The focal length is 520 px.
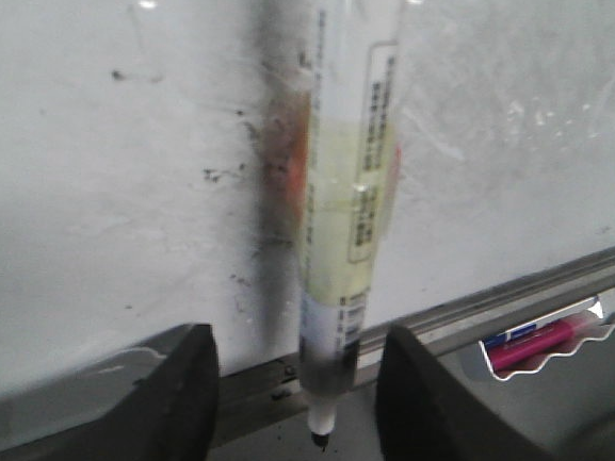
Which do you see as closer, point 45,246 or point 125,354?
point 45,246

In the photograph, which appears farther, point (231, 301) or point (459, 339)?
point (459, 339)

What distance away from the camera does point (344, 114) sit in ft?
0.296

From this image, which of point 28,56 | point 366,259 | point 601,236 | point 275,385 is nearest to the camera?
point 28,56

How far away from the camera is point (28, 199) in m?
0.095

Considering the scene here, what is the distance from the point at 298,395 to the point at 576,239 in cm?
12.9

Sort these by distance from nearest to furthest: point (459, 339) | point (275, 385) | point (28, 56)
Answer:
point (28, 56)
point (275, 385)
point (459, 339)

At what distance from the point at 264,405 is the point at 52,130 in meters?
0.095

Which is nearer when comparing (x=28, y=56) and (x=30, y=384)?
(x=28, y=56)

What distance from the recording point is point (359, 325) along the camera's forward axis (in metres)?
0.121

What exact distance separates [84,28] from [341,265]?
2.50 inches

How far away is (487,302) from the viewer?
0.634 ft

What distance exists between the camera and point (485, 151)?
0.155 meters

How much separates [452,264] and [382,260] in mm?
32

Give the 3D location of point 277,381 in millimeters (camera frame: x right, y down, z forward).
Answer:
(-9, 43, 152)

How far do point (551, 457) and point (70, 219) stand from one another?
89mm

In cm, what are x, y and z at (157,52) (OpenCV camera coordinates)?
(-2.7, -3.2, 9.4)

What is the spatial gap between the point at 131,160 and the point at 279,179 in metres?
0.034

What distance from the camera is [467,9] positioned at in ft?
0.415

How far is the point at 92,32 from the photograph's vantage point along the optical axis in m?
0.087

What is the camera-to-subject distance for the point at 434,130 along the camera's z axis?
0.140 m

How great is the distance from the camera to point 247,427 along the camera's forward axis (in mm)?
149

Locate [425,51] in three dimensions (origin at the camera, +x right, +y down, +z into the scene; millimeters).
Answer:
(28, -43, 126)
